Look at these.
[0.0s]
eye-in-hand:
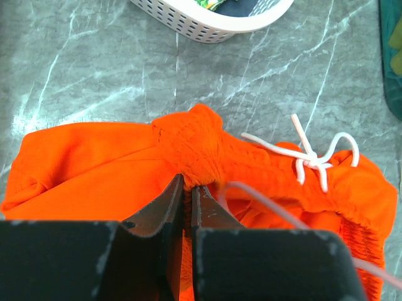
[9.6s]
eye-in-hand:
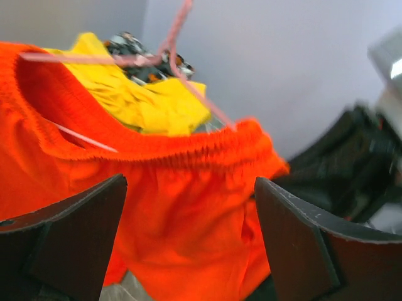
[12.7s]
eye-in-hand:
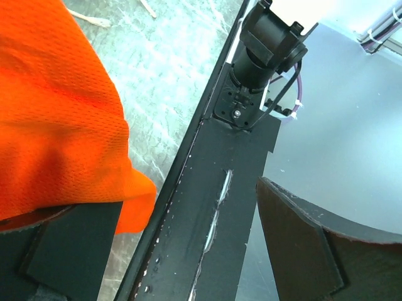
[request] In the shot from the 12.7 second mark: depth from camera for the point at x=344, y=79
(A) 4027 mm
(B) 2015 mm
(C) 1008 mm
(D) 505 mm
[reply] (D) 505 mm
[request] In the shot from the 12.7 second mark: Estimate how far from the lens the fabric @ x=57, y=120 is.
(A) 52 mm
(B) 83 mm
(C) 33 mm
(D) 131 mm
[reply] (B) 83 mm
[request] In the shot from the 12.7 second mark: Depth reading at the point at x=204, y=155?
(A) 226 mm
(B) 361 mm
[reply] (B) 361 mm
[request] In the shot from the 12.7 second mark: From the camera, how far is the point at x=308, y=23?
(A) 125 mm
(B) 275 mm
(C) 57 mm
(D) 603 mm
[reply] (B) 275 mm
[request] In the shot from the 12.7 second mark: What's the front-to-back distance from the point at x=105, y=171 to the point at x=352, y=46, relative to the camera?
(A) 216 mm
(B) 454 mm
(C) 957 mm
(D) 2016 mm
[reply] (B) 454 mm
